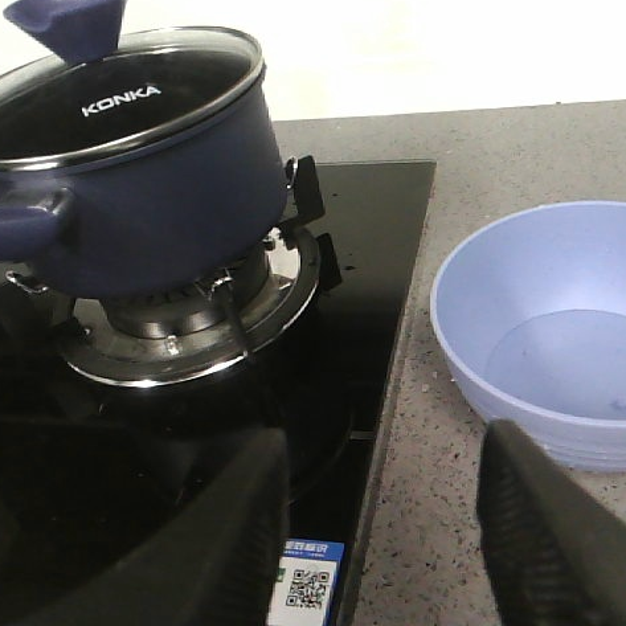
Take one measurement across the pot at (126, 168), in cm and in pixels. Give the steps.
Actual size ≈ 13.3 cm
Edge pixels: (90, 56), (139, 294)
Size in the image = √((139 − 90)² + (294 − 56)²) = 243 px
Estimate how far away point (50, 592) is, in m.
0.29
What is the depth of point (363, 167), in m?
0.55
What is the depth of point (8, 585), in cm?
29.4
